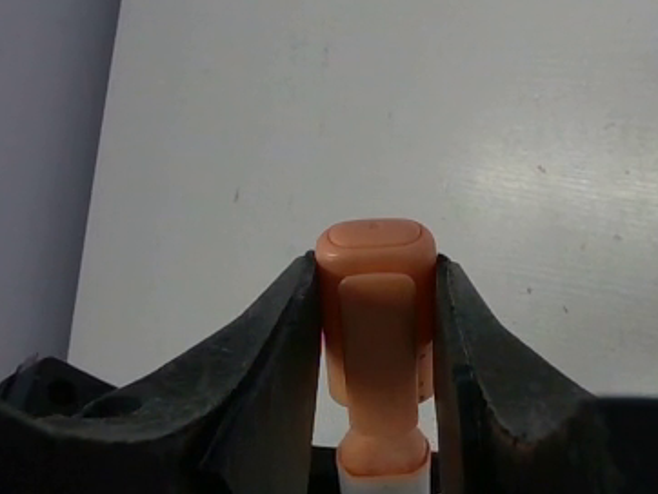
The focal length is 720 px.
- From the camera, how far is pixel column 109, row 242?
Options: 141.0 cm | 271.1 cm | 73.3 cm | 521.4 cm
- 73.3 cm
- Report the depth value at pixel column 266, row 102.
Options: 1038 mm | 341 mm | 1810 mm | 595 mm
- 595 mm
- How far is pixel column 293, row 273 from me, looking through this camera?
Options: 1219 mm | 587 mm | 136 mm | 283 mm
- 136 mm
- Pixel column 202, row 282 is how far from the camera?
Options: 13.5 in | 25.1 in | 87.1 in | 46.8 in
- 25.1 in
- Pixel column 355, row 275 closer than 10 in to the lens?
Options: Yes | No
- Yes
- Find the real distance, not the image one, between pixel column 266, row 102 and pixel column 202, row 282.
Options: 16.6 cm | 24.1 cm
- 16.6 cm
